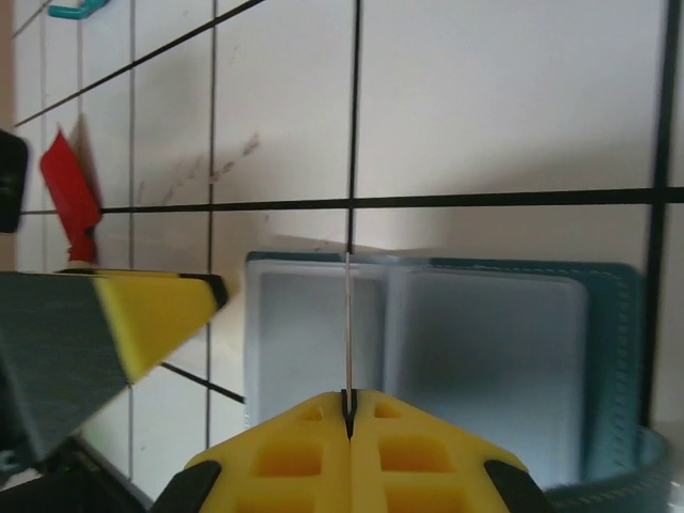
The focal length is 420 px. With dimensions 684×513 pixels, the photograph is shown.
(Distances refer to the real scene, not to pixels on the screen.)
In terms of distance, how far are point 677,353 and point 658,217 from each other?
0.111 feet

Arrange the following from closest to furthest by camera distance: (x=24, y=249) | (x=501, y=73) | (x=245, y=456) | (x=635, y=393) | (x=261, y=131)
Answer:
1. (x=245, y=456)
2. (x=635, y=393)
3. (x=501, y=73)
4. (x=261, y=131)
5. (x=24, y=249)

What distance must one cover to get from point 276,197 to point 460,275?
0.319 ft

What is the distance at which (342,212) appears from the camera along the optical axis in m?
0.172

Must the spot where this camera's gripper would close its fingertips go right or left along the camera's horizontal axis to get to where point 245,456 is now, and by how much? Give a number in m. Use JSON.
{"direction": "left", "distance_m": 0.017}

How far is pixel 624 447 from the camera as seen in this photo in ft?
0.359

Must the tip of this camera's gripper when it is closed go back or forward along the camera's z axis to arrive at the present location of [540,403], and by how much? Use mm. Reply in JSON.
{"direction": "forward", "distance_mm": 28}

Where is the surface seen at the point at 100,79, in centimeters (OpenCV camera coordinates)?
(-18.8, -14.2, 32.7)

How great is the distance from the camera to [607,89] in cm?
11.1

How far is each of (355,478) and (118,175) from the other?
0.315 m

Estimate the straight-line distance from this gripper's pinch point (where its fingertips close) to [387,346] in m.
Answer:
0.063

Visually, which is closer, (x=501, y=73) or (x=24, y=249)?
(x=501, y=73)

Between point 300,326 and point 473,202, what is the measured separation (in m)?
0.092

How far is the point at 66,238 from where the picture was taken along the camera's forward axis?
364mm

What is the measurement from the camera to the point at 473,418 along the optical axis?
133 millimetres

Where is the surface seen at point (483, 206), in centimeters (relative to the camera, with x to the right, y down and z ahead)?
(4.5, -1.7, 13.4)

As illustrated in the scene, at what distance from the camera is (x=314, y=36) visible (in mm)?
179

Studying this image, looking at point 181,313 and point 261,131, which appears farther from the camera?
point 261,131

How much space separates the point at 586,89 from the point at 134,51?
0.957ft

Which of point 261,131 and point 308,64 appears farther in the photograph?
point 261,131

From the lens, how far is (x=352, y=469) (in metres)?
0.061

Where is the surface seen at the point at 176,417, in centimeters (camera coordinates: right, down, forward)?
(-10.4, 9.8, 26.4)

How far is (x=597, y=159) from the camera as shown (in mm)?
113

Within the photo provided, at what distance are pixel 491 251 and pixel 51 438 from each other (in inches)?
5.82

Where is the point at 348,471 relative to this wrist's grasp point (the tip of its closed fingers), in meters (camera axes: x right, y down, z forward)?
(-0.001, -0.004, -0.032)

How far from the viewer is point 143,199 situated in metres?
0.285

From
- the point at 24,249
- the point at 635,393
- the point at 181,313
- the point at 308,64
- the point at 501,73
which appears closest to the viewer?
the point at 635,393
